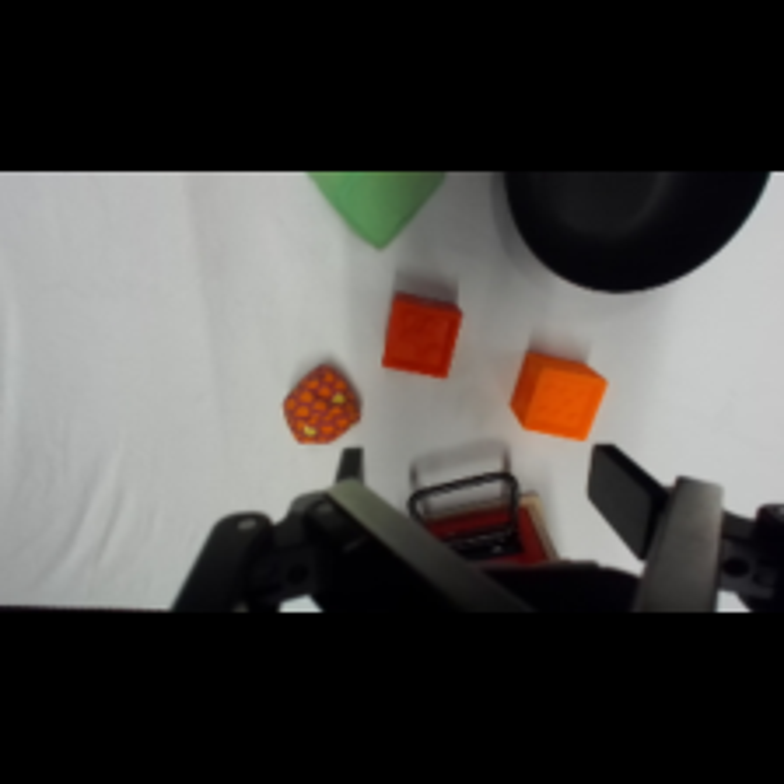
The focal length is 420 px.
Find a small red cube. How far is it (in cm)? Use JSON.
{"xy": [421, 334], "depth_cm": 34.3}
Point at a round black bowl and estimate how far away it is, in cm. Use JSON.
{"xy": [617, 232], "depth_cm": 35.0}
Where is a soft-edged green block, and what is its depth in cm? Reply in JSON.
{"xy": [376, 204], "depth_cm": 33.0}
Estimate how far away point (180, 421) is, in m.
0.434
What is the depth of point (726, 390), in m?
0.397
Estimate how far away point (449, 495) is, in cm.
44.3
